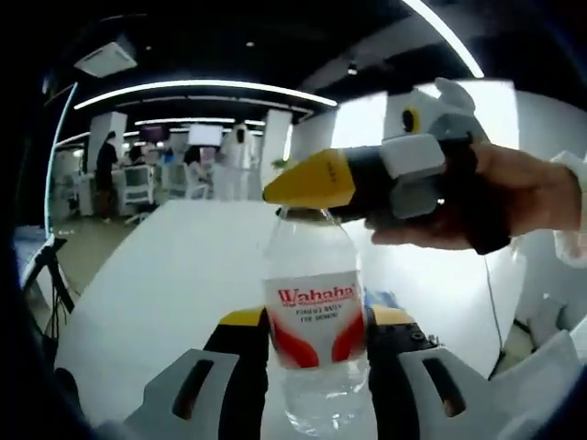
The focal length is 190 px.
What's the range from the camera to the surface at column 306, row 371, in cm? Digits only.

7.8

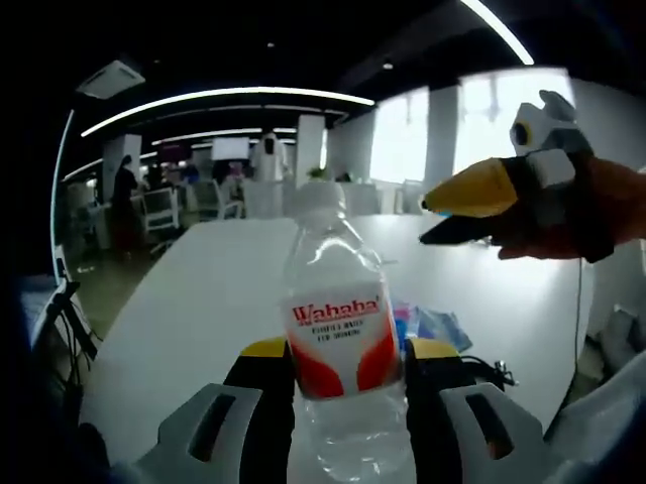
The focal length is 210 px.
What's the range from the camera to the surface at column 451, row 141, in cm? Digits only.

249.0

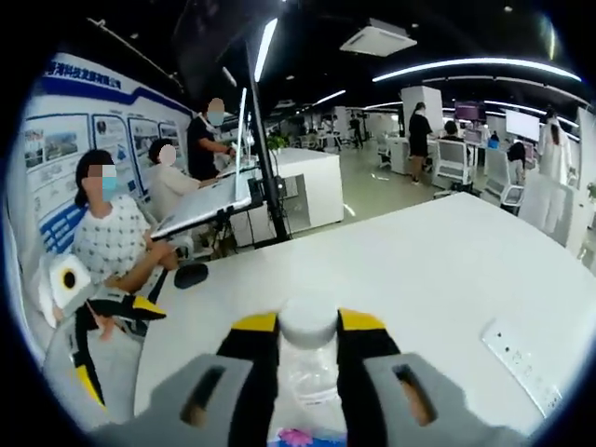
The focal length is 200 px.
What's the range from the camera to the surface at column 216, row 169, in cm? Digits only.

205.7

